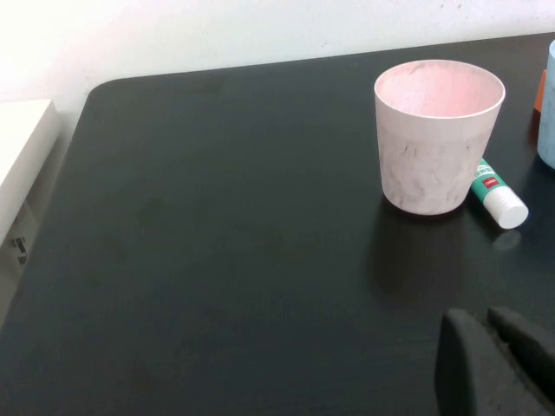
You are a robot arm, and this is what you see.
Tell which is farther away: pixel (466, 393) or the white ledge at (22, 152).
The white ledge at (22, 152)

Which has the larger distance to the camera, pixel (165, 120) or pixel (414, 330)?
Pixel (165, 120)

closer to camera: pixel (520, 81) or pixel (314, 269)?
Pixel (314, 269)

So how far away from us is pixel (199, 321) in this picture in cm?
32.7 centimetres

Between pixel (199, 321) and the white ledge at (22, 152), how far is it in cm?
29.8 centimetres

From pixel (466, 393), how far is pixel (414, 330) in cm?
22.9 centimetres

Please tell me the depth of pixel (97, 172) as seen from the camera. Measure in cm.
46.8 centimetres

